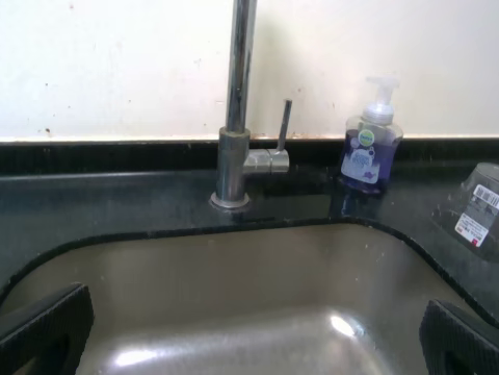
### The blue bottle - right of the hand or not? Return a boolean.
true

### Is the blue bottle beyond where the jaws end up after a 300 millimeters advance along their pointing direction? Return a boolean.
true

